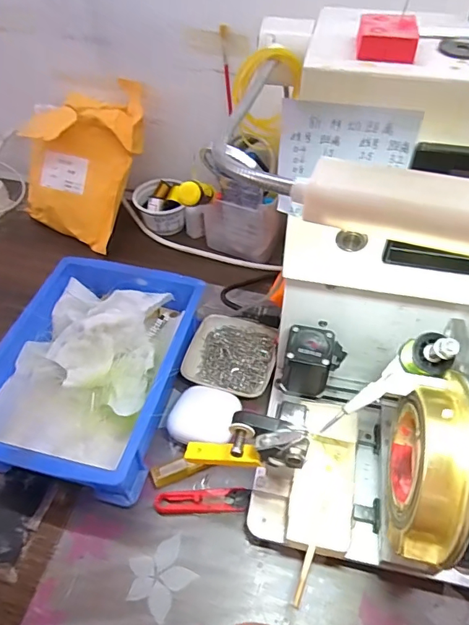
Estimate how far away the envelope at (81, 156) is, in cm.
62.5
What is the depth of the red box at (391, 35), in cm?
23.8
